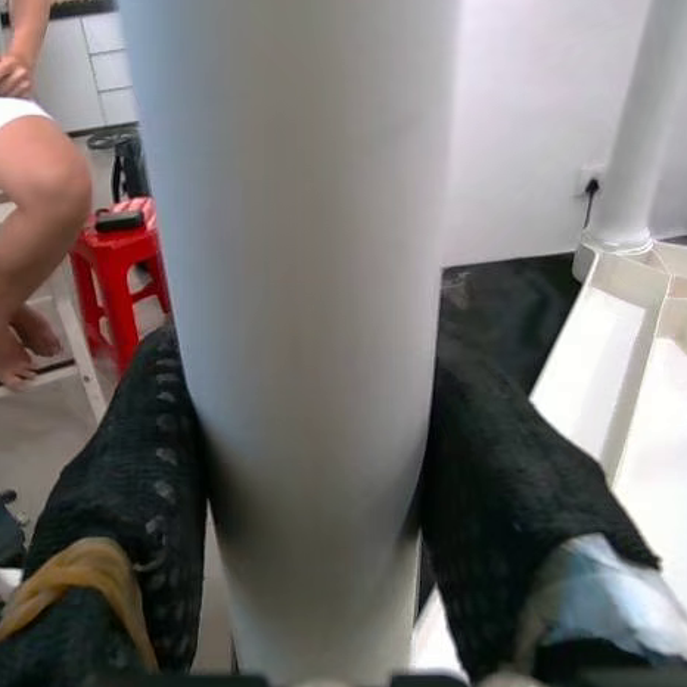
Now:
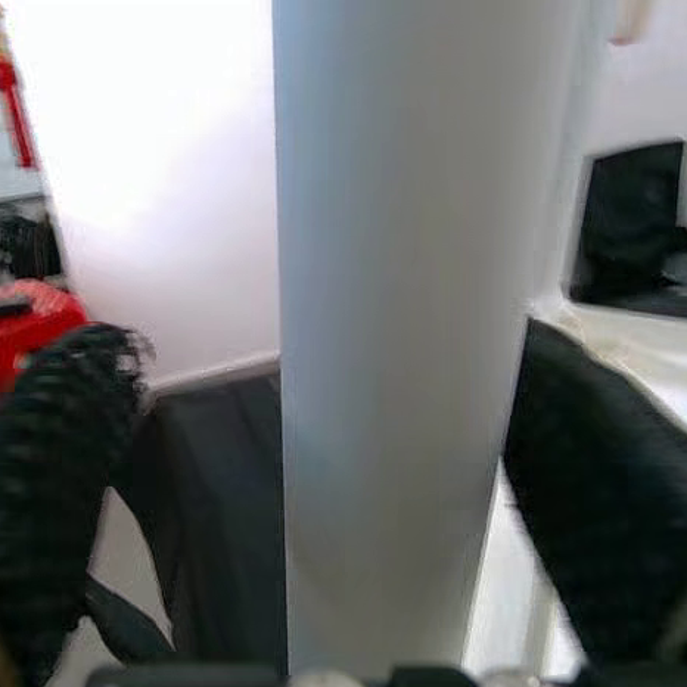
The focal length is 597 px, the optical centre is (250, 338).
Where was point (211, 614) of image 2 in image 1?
hidden
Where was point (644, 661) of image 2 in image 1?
on the gripper
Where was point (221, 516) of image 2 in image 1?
hidden
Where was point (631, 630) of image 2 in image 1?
on the gripper
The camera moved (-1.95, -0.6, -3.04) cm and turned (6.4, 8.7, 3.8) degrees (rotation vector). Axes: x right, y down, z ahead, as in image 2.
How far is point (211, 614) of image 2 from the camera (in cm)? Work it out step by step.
Match in image 1: hidden, so can't triangulate
Estimated depth ≈ 34.2 cm
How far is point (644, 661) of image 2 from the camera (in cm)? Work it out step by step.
Match in image 1: it moves with the camera, so can't triangulate
Estimated depth ≈ 6.0 cm
